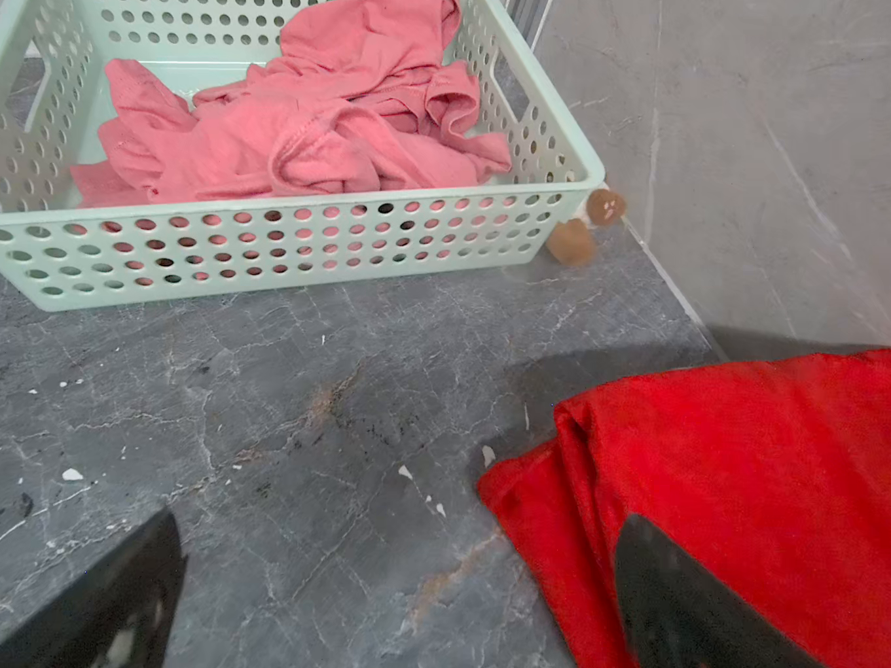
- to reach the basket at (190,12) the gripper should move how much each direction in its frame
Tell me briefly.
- Should be 6.7 inches left, 4.3 inches up and 13.9 inches forward.
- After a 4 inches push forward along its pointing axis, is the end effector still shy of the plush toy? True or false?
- True
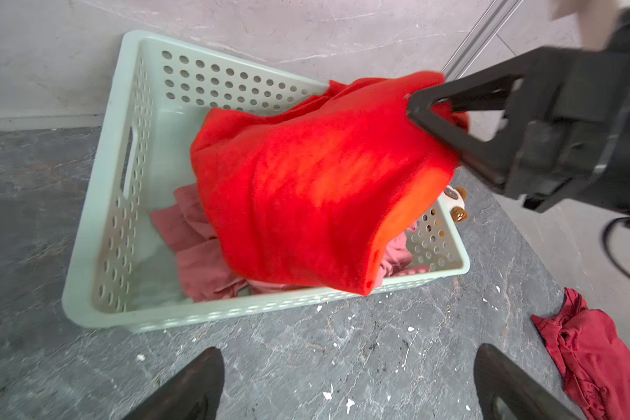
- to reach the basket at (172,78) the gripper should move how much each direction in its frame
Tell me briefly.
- Should be 7.4 inches left, 3.5 inches up and 10.0 inches forward.
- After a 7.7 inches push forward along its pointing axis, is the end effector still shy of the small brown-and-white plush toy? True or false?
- True
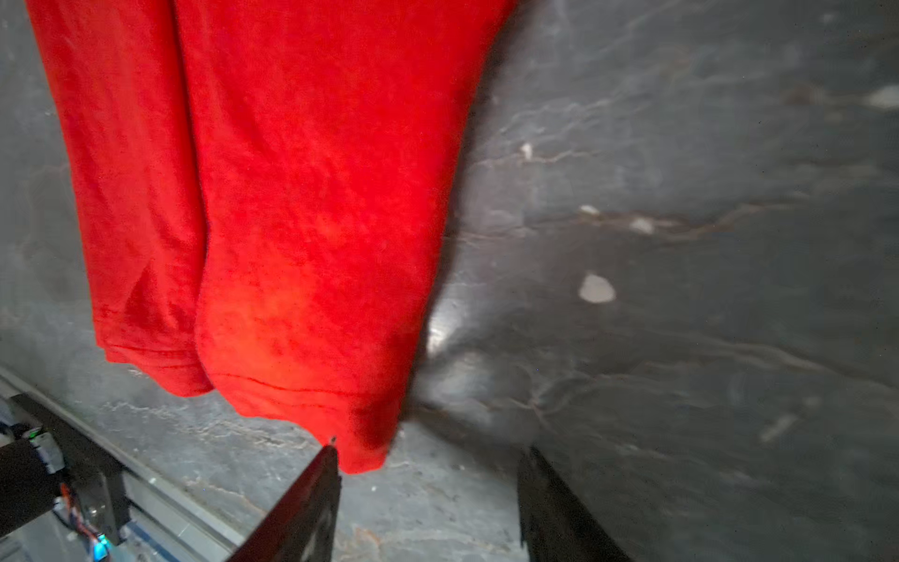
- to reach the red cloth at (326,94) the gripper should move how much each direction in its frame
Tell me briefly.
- Should be 1.2 inches left, 3.6 inches up and 1.7 inches forward.
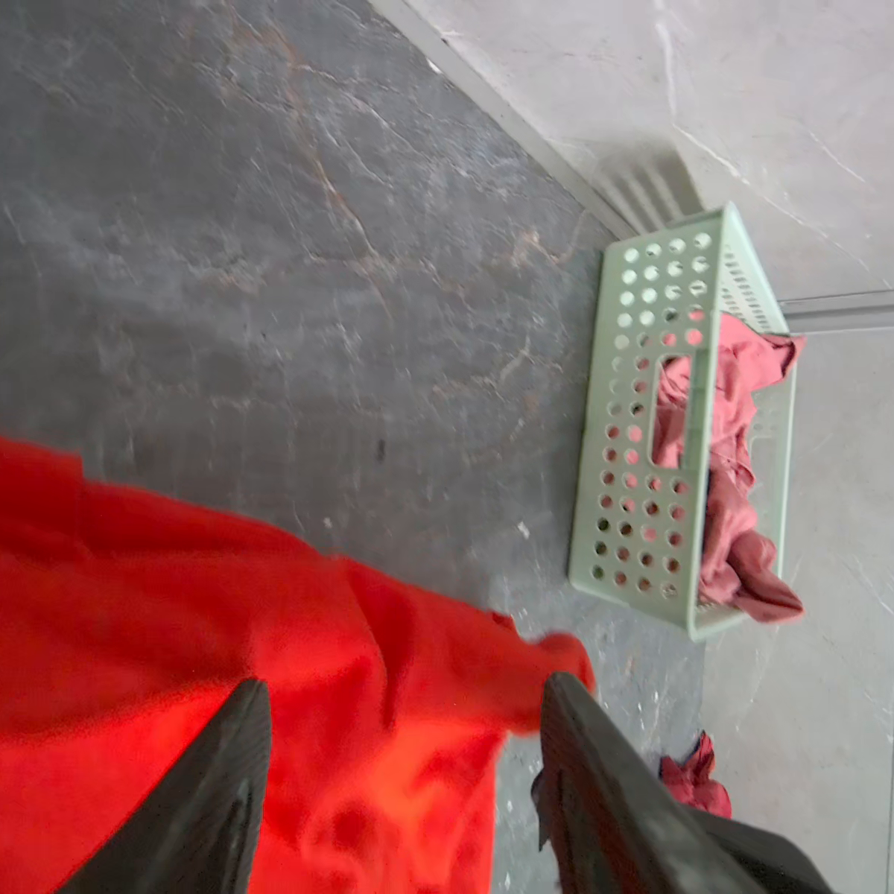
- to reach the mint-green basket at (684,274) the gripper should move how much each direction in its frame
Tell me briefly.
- Should be 7.1 inches right, 1.0 inches up and 10.4 inches forward.
